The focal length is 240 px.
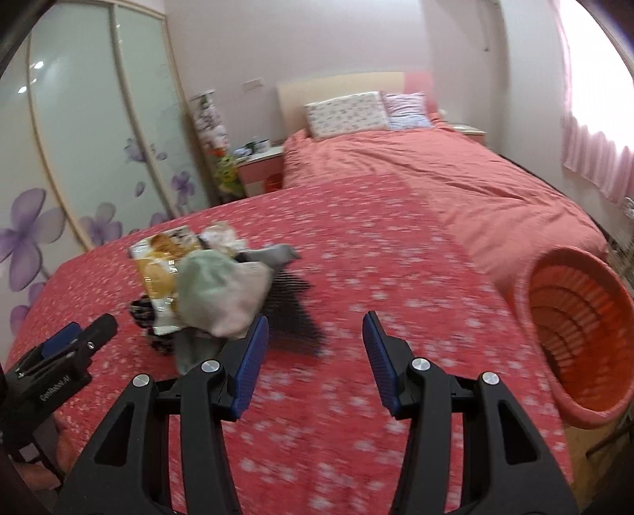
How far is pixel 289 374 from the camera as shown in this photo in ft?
0.60

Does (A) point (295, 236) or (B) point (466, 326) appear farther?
(A) point (295, 236)

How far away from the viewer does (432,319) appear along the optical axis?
7.83 inches

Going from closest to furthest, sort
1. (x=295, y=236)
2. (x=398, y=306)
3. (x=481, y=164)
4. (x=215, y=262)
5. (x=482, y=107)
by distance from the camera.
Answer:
(x=215, y=262) → (x=398, y=306) → (x=295, y=236) → (x=481, y=164) → (x=482, y=107)

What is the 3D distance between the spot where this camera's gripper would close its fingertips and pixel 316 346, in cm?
8.1

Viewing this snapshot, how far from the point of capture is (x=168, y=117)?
143.7 centimetres

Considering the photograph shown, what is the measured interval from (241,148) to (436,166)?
1609mm

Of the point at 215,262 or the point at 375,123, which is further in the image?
the point at 375,123

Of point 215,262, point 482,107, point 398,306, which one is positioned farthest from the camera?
point 482,107

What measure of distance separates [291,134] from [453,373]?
7.014 ft

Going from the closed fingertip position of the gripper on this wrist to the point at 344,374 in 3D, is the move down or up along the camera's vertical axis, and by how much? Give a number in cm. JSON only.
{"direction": "down", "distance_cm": 5.5}

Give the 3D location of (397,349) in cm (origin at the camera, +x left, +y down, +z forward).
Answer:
(-3.1, 3.5, 8.6)

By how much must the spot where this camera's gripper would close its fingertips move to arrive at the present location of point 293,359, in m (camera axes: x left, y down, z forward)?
(0.021, 0.049, 0.066)

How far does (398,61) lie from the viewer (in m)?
1.62

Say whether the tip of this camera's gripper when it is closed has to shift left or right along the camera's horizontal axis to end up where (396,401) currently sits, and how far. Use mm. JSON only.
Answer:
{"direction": "right", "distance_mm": 24}

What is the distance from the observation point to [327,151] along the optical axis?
1.49 metres

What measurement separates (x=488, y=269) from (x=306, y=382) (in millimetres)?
579

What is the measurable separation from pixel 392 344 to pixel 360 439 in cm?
10.2

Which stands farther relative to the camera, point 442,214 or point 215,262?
point 442,214

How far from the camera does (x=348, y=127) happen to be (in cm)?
173.6

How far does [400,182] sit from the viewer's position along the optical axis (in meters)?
0.42

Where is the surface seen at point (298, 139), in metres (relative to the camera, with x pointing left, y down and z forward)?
(0.147, -0.921, 1.725)

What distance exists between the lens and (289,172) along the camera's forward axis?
1374 millimetres

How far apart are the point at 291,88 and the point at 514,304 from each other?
2172 millimetres

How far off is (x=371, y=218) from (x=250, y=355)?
0.947ft

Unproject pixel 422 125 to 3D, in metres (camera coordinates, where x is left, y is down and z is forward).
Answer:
(-0.889, -1.126, 1.713)

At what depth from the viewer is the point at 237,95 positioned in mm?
1739
